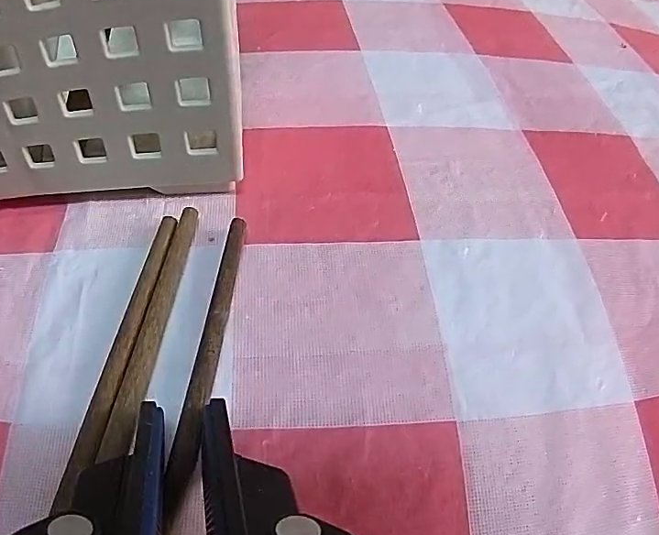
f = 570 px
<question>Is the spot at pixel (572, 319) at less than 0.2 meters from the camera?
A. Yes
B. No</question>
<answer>A. Yes</answer>
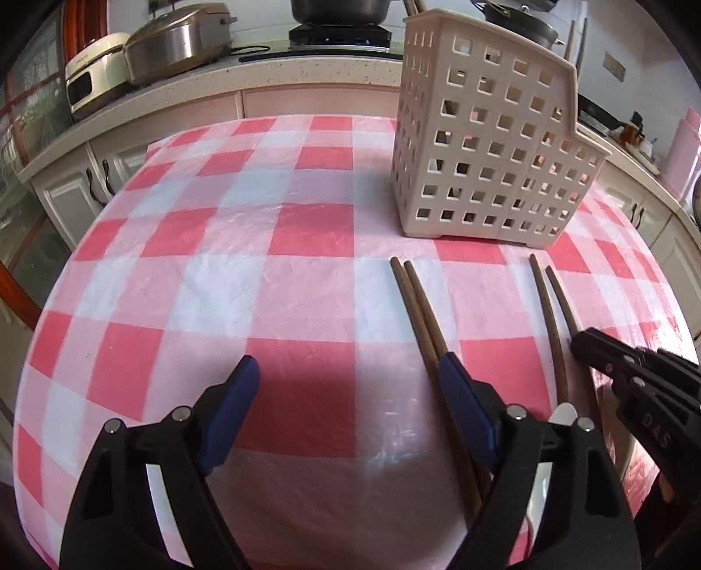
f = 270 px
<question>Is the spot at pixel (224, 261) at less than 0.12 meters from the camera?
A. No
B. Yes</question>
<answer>A. No</answer>
